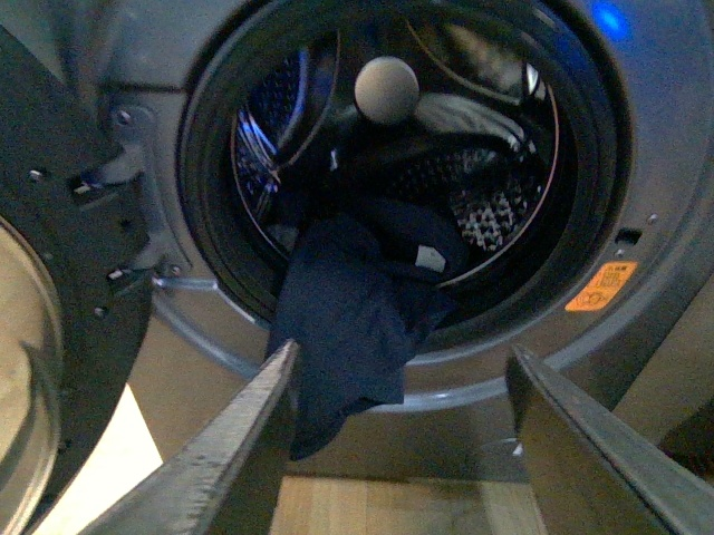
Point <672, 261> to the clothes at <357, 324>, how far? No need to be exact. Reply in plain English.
The Euclidean distance from point <672, 261> to the clothes at <357, 324> measures 0.31 metres.
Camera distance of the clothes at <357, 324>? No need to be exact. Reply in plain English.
The clothes at <357, 324> is at a depth of 0.49 metres.
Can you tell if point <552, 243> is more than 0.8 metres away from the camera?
Nope.
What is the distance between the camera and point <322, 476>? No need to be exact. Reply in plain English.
Point <322, 476> lies at roughly 0.70 metres from the camera.
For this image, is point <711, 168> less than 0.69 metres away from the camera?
Yep.
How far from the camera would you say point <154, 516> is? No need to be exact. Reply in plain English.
Along the camera's viewing axis, point <154, 516> is 0.05 metres out.
